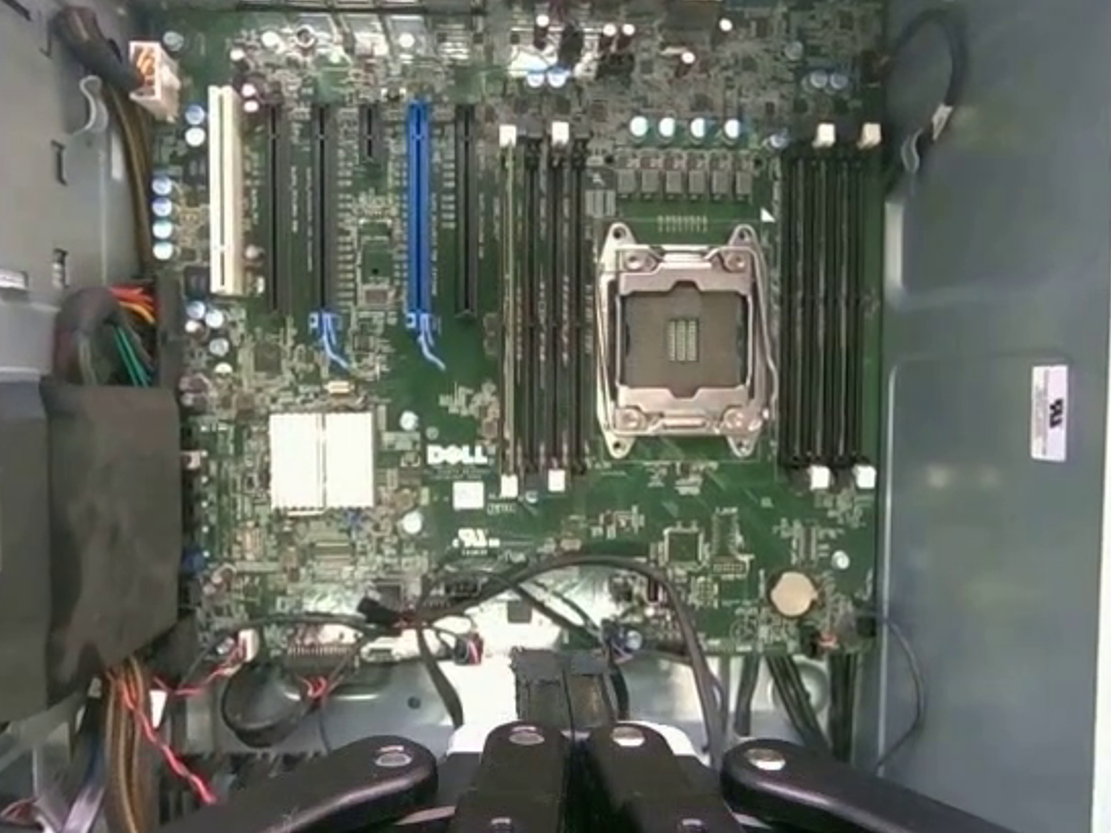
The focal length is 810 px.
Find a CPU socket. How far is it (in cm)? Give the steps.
Pixel: (683, 359)
Opposite edges: (686, 247), (686, 434)
Span in pixels = 434 − 247 = 187 px
Actual span ≈ 8.4 cm
Distance = focal length × actual span / span in pixels = 810 × 8.4 / 187 = 36.4 cm
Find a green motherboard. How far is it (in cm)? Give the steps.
Pixel: (520, 267)
Opposite edges: (180, 307), (877, 307)
Span in pixels = 877 − 180 = 697 px
Actual span ≈ 31.2 cm
Distance = focal length × actual span / span in pixels = 810 × 31.2 / 697 = 36.3 cm
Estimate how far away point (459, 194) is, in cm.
35.5
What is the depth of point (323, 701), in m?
0.362
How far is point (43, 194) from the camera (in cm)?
28.2
